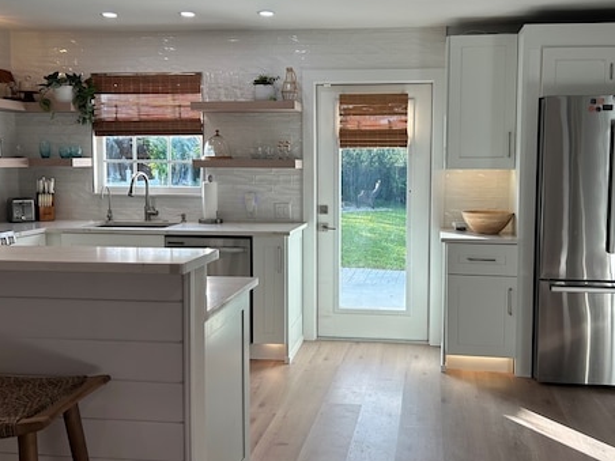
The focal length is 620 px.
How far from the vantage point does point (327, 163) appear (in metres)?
4.86

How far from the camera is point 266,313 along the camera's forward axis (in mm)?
4413

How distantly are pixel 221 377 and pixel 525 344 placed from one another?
248cm

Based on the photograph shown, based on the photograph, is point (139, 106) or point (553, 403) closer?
point (553, 403)

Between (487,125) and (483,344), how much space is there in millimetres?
1493

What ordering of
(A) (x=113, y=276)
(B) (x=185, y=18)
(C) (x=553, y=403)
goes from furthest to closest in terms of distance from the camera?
1. (B) (x=185, y=18)
2. (C) (x=553, y=403)
3. (A) (x=113, y=276)

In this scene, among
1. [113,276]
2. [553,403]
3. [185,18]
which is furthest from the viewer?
[185,18]

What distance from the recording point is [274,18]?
171 inches

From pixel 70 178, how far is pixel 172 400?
11.8 ft

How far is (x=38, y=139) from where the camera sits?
513 centimetres

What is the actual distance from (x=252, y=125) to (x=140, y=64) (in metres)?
1.00

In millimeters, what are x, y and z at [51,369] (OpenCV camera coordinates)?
(-809, 439, 2043)

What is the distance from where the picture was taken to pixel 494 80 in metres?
4.14

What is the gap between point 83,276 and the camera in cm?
200

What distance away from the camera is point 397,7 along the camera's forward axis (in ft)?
13.0

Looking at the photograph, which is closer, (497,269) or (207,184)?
(497,269)

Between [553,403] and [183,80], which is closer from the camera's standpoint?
[553,403]

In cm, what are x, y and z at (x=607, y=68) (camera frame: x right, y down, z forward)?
(189, -102, 376)

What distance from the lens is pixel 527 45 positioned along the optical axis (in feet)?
12.6

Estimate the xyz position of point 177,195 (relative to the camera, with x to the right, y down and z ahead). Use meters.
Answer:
(-1.03, -0.28, 5.02)

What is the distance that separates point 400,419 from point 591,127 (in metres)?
2.07

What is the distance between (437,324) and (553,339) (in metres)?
1.05

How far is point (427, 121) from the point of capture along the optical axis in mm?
4648
